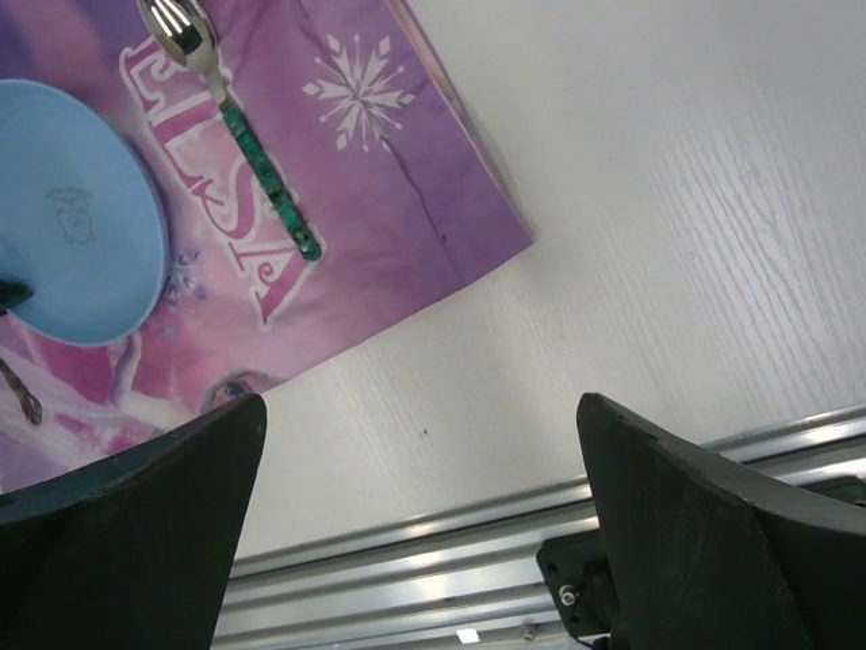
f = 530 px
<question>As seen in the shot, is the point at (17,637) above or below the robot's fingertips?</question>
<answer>below</answer>
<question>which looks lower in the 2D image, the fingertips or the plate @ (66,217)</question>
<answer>the fingertips</answer>
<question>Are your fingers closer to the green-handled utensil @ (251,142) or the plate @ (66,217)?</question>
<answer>green-handled utensil</answer>
